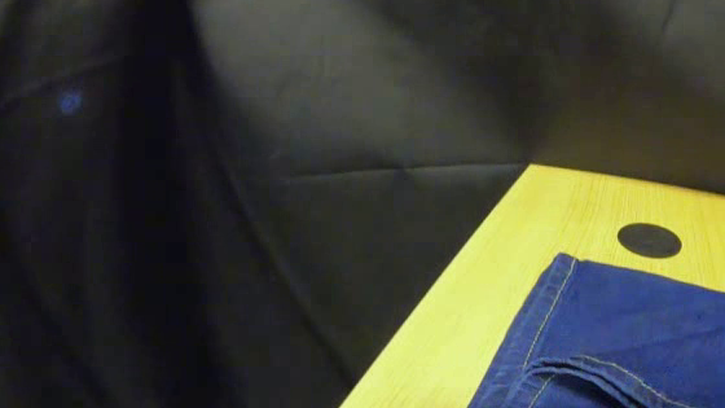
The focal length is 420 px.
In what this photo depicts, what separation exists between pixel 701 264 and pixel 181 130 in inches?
22.71

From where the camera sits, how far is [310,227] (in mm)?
559

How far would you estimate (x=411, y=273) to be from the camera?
53.2 cm

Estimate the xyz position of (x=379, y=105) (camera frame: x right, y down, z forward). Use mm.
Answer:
(14, -125, 461)

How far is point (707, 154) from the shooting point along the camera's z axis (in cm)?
30.5

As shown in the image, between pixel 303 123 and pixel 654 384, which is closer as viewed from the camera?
pixel 654 384

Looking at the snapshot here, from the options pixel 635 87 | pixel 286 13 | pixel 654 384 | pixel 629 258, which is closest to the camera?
pixel 654 384

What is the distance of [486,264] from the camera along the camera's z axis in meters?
0.29

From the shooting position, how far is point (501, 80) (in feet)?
1.30

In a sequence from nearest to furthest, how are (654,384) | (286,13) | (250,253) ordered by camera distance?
(654,384), (286,13), (250,253)

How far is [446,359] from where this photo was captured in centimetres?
20.7

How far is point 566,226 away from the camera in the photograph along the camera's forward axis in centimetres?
31.9

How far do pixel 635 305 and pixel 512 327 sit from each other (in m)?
0.08

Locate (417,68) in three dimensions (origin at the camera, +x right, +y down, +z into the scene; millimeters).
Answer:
(49, -167, 428)

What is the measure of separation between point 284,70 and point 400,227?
0.875ft

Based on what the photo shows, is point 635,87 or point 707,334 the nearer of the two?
point 707,334

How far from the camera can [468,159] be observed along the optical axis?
449 millimetres

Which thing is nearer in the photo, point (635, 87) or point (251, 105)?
point (635, 87)

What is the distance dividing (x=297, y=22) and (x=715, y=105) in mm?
467

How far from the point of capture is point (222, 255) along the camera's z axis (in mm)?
565

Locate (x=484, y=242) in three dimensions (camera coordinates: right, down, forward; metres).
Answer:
(0.097, 0.035, 0.319)

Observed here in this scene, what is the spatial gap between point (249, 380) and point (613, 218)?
54.8cm

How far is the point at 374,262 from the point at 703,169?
41.9cm
